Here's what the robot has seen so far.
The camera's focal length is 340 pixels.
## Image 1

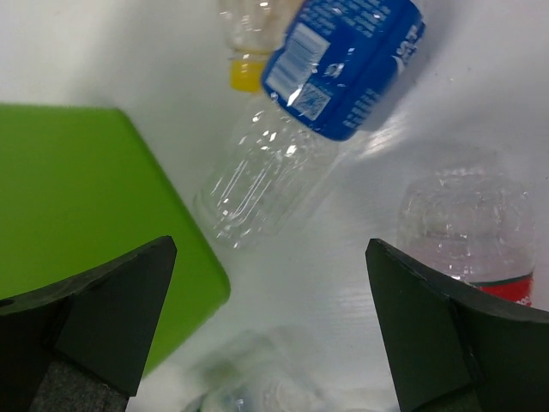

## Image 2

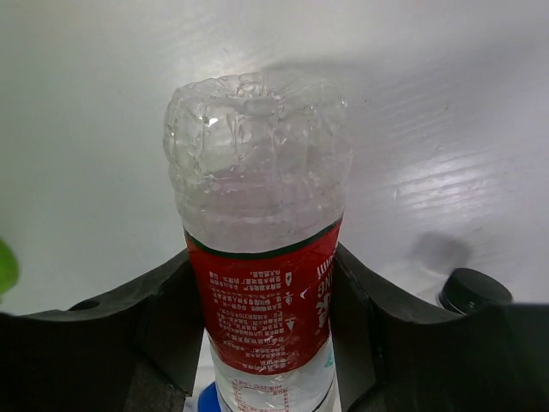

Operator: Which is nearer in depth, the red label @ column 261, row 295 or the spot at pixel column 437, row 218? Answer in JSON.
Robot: {"value": "red label @ column 261, row 295"}
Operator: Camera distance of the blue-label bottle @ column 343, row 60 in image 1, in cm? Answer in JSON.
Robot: {"value_cm": 15.3}
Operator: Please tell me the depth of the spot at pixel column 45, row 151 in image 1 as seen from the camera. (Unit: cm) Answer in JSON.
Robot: {"value_cm": 26.2}
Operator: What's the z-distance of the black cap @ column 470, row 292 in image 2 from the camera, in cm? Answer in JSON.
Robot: {"value_cm": 16.4}
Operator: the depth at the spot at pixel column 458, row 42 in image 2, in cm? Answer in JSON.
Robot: {"value_cm": 15.5}
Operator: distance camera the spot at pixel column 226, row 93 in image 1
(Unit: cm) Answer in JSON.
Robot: {"value_cm": 26.3}
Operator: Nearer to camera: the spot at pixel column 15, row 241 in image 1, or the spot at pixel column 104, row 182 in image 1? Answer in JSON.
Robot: {"value": "spot at pixel column 15, row 241 in image 1"}
